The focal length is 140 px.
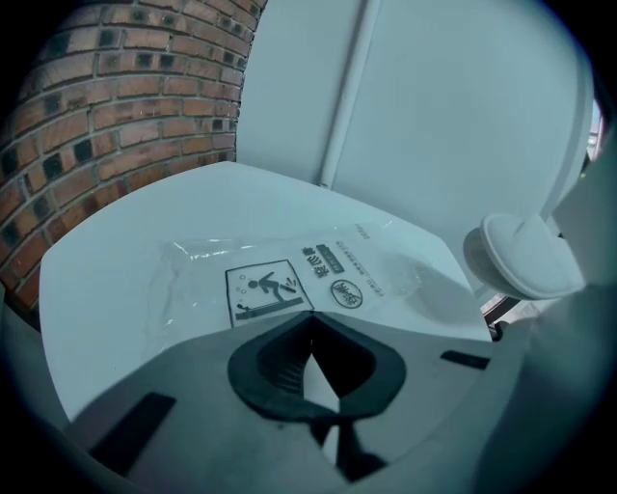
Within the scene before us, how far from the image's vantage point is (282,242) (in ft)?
0.659

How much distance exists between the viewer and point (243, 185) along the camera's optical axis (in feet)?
1.051

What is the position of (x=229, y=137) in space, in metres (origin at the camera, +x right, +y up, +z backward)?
(-0.320, 0.425, -0.458)

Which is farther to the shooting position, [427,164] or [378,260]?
[427,164]

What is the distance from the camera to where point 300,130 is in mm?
409

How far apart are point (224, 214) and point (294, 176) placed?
14.21 inches

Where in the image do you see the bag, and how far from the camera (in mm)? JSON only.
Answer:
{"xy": [281, 281], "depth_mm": 154}

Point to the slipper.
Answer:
(525, 256)

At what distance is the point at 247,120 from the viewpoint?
43.1 centimetres

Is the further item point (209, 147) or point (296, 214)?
point (209, 147)

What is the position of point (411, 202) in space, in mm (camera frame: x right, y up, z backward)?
(335, 140, -418)

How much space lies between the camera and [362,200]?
47.7 cm

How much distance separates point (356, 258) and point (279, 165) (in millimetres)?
467

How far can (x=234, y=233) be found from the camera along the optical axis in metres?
0.190

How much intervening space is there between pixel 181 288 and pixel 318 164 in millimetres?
487

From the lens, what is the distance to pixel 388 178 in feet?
1.344

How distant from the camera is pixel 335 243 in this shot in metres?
0.230

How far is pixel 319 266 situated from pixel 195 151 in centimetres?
54.9

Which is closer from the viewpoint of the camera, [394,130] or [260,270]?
[260,270]
